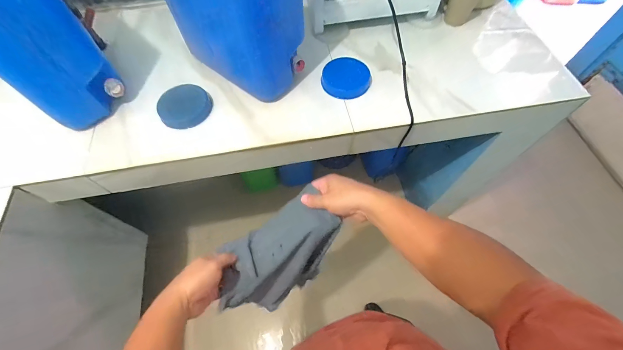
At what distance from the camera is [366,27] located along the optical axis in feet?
2.65

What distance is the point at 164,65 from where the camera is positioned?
773 millimetres

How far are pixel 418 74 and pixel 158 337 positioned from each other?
2.459 ft

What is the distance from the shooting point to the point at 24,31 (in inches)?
18.84

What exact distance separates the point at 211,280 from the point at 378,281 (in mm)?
1161

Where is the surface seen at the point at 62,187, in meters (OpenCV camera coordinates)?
(-0.563, 0.029, 0.633)

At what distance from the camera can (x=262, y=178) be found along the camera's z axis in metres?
1.45

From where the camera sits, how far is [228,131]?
0.65m

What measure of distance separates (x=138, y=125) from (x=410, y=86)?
670mm

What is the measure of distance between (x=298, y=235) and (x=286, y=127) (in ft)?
0.89

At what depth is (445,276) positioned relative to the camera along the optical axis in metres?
0.37

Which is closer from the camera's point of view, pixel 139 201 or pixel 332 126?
pixel 332 126

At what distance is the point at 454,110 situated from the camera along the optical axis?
26.25 inches

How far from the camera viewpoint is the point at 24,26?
475mm

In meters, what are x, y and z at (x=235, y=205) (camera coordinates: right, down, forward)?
(-0.394, 0.158, 1.457)

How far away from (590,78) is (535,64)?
1.30 metres

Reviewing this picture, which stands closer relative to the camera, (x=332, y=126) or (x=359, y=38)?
(x=332, y=126)

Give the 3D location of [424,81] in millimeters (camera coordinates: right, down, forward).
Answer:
(285, -238, 708)

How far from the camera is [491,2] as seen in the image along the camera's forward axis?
849 mm

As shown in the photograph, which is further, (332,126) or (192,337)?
(192,337)

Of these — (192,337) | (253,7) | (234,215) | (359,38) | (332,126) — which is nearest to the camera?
(253,7)

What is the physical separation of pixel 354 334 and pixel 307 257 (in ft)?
0.64

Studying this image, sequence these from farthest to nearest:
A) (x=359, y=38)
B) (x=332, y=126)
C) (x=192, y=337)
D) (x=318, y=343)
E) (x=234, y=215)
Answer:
1. (x=234, y=215)
2. (x=192, y=337)
3. (x=359, y=38)
4. (x=332, y=126)
5. (x=318, y=343)
